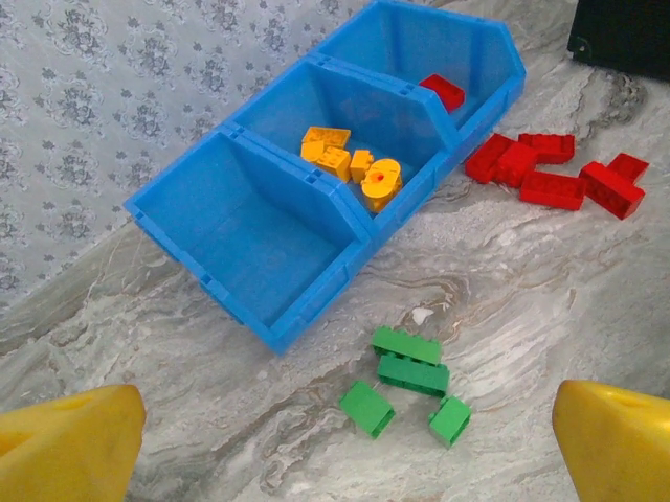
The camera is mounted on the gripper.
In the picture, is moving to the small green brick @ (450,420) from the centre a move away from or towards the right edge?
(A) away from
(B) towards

B

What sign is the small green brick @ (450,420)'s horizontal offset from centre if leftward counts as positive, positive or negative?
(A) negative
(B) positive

A

